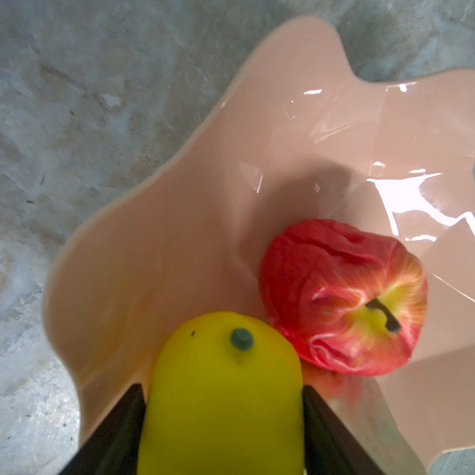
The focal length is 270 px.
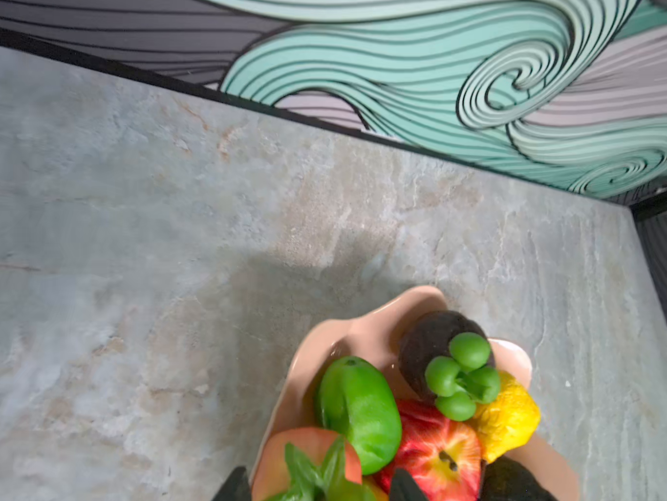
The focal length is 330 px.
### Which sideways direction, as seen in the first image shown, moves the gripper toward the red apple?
Right

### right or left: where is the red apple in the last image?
Right

